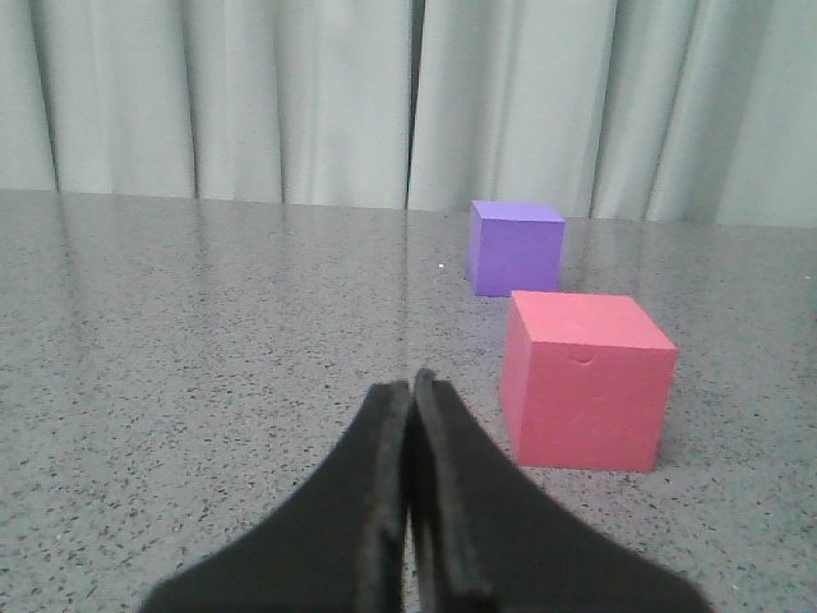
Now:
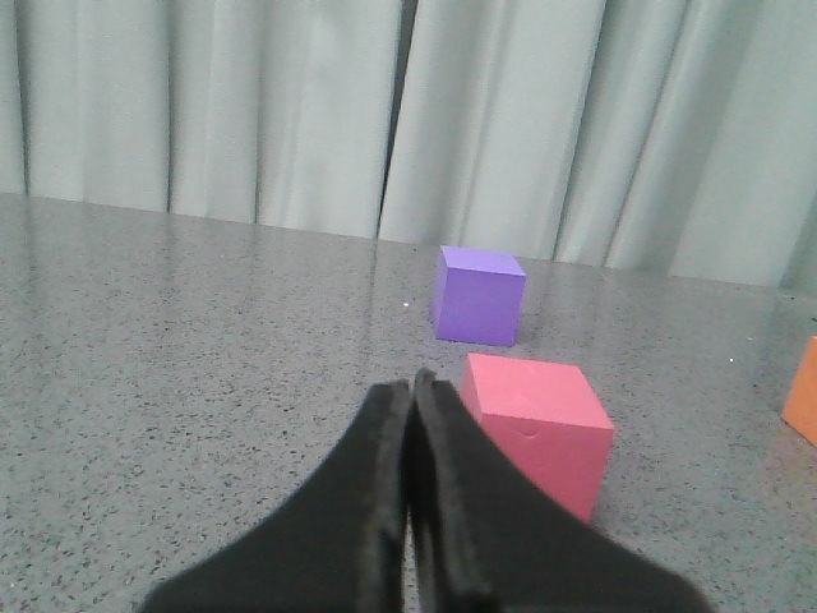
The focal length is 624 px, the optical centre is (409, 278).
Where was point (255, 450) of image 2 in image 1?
[299, 403]
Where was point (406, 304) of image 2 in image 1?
[441, 265]
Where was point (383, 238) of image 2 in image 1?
[413, 207]
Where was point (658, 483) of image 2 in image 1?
[725, 416]
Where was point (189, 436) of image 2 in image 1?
[230, 394]
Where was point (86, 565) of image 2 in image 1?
[132, 516]
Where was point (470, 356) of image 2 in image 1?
[515, 295]
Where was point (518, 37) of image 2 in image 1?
out of view
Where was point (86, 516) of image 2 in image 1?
[130, 471]
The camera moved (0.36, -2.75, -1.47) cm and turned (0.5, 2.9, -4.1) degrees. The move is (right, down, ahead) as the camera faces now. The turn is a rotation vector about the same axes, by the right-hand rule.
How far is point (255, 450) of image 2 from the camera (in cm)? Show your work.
Match in image 1: (299, 403)
Lens distortion: small
Without the rotation = (299, 403) rotated by (-0.5, -2.9, 4.1) degrees = (257, 401)
Disparity in y = 401 - 450 = -49 px
Pixels from centre = 401 - 278 = 123 px
Depth = (focal length * move down - pixels from centre * move ahead) / disparity = (624 * (-2.75) - 123 * (-1.47)) / (-49) = (-1716 - (-180.81)) / (-49) = -1535.19 / (-49) = 31.3 cm
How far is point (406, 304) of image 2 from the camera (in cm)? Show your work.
Match in image 1: (441, 265)
Lens distortion: small
Without the rotation = (441, 265) rotated by (-0.5, -2.9, 4.1) degrees = (410, 272)
Disparity in y = 272 - 304 = -32 px
Pixels from centre = 272 - 278 = -6 px
Depth = (focal length * move down - pixels from centre * move ahead) / disparity = (624 * (-2.75) - (-6) * (-1.47)) / (-32) = (-1716 - 8.82) / (-32) = -1724.82 / (-32) = 53.9 cm
